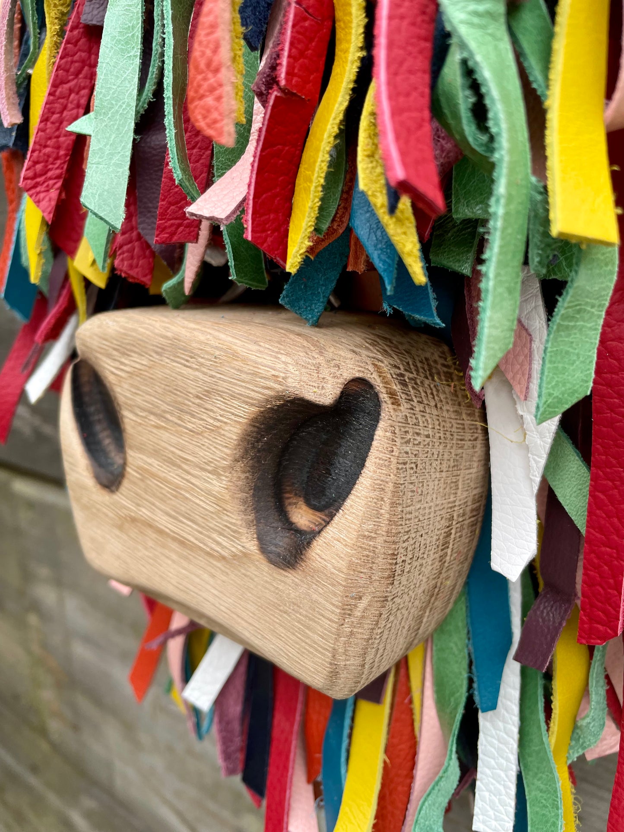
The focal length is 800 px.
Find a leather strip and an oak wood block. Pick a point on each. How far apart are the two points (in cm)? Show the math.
Leather strip: at (487, 618), depth: about 22.2 cm
Oak wood block: at (277, 479), depth: about 20.6 cm
Gap across the image: about 7.1 cm
Depth gap = 22.2 - 20.6 = 1.6 cm
Total distance = sqrt(gap across the image^2 + depth gap^2) = sqrt(7.1^2 + 1.6^2) = 7.3 cm
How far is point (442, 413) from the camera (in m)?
0.194
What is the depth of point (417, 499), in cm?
18.9
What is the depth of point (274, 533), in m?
0.201
